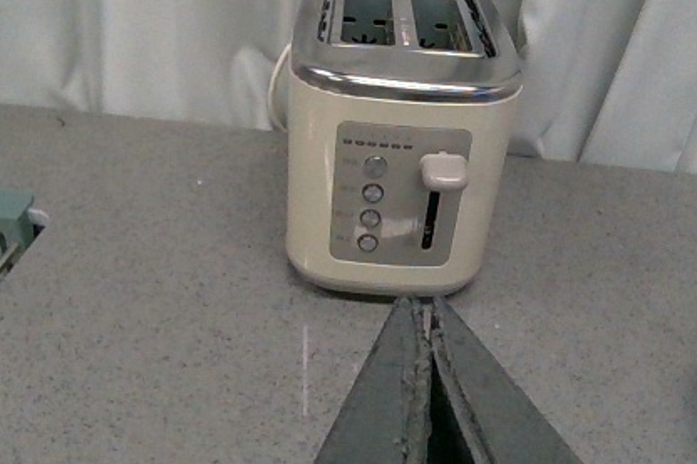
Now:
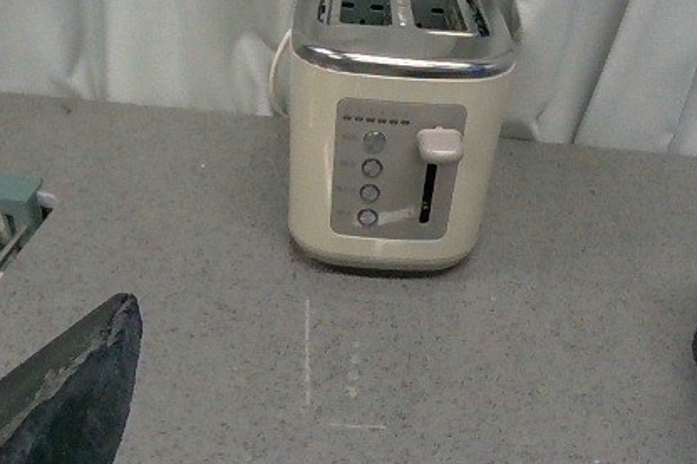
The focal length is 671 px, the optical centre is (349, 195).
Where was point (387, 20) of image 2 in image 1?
[390, 37]
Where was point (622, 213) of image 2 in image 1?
[629, 235]
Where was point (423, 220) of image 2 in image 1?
[425, 246]
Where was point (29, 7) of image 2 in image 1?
[23, 17]
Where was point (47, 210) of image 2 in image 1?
[39, 228]
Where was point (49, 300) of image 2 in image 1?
[37, 325]
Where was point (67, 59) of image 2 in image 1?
[62, 70]
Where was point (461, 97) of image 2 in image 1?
[466, 122]
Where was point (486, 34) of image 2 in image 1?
[492, 54]
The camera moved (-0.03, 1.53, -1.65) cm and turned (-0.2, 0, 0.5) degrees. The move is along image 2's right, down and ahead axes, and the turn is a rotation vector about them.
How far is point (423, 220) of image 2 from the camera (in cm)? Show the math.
Same point in image 1: (425, 246)
Lens distortion: small
Corrected for the turn = (425, 246) rotated by (0.2, 0, -0.5) degrees = (425, 243)
Parallax in y = 243 - 220 = 23 px
Pixels from centre = 243 - 195 = 48 px
Depth = (focal length · move down - pixels from centre · move ahead) / parallax = (671 · 1.53 - 48 · (-1.65)) / 23 = (1026.63 - (-79.2)) / 23 = 1105.83 / 23 = 48.1 cm
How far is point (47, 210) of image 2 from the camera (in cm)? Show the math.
Same point in image 1: (39, 228)
Lens distortion: small
Corrected for the turn = (39, 228) rotated by (0.2, 0, -0.5) degrees = (39, 228)
Parallax in y = 228 - 210 = 18 px
Pixels from centre = 228 - 195 = 33 px
Depth = (focal length · move down - pixels from centre · move ahead) / parallax = (671 · 1.53 - 33 · (-1.65)) / 18 = (1026.63 - (-54.45)) / 18 = 1081.08 / 18 = 60.1 cm
